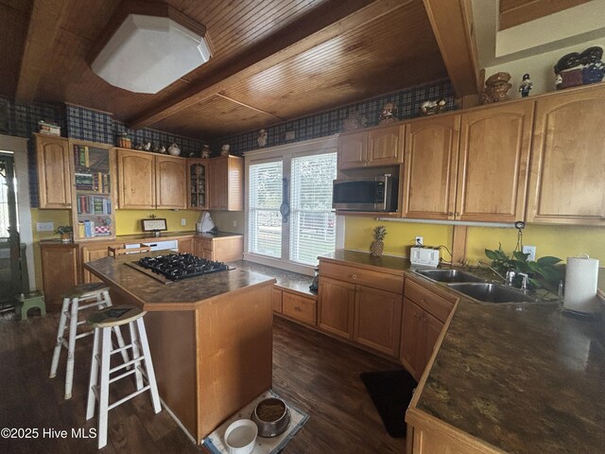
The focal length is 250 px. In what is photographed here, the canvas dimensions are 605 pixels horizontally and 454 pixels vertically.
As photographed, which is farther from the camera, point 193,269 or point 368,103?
point 368,103

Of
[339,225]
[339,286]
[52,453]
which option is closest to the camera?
[52,453]

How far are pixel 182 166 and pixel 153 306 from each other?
376cm

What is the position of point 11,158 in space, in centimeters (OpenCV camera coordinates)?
(-361, -85, 309)

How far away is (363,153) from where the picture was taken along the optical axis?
2.57m

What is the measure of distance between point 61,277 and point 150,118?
238cm

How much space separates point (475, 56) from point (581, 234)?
153 centimetres

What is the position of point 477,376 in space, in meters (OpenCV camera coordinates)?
(0.58, 0.49, 0.82)

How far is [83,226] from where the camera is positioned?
345cm

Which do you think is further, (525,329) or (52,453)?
(52,453)

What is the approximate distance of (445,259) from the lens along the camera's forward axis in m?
2.41

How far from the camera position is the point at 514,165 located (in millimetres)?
1843

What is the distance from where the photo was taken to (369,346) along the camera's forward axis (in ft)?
7.88

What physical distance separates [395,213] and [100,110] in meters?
4.17

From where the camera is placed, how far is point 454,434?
0.62 metres

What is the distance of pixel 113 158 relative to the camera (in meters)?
3.70

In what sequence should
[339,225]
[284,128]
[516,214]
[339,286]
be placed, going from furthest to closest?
1. [284,128]
2. [339,225]
3. [339,286]
4. [516,214]

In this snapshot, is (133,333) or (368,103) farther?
(368,103)

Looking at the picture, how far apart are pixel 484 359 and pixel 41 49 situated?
348 centimetres

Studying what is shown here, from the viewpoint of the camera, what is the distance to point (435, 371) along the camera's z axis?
2.77 ft

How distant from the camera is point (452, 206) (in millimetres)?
2115

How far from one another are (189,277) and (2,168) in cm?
329

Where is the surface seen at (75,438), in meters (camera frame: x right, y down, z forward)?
(-1.40, 1.30, 1.53)
